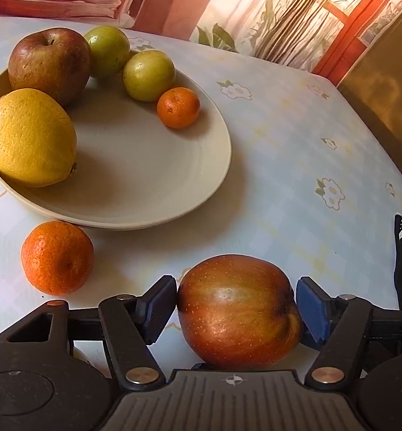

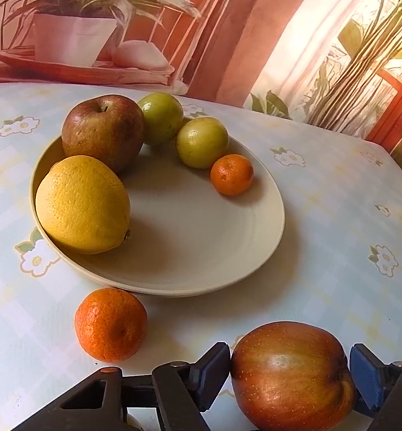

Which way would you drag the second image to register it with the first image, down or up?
up
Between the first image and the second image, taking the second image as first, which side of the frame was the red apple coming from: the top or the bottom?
the bottom
